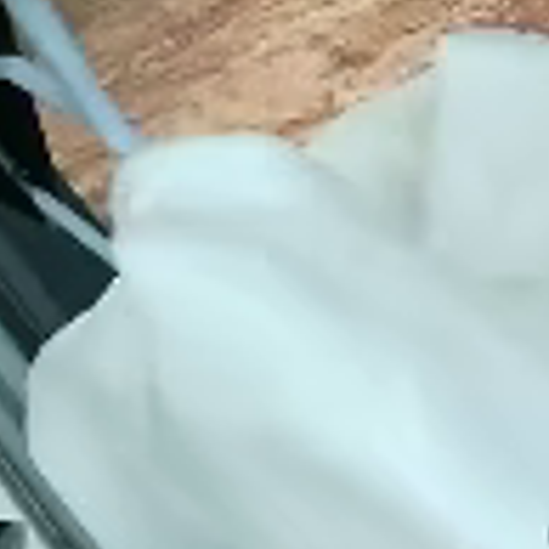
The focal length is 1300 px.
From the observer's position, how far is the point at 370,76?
606 millimetres

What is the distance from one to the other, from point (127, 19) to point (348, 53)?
123 millimetres

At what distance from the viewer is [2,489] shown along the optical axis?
2.012 feet

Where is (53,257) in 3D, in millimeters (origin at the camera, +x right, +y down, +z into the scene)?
(-109, -8, 648)

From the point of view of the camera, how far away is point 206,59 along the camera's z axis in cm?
64.5

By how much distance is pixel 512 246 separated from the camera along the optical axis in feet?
1.637

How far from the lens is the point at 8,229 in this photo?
0.664 metres

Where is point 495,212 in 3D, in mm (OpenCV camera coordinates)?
(85, -24, 504)

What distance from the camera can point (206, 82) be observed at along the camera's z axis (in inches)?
25.22

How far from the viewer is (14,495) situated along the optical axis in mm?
611

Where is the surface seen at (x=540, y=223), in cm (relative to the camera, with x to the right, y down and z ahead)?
(10.2, -1.9, 50.1)

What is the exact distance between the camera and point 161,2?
0.668m

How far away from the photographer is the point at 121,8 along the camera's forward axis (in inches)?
26.59
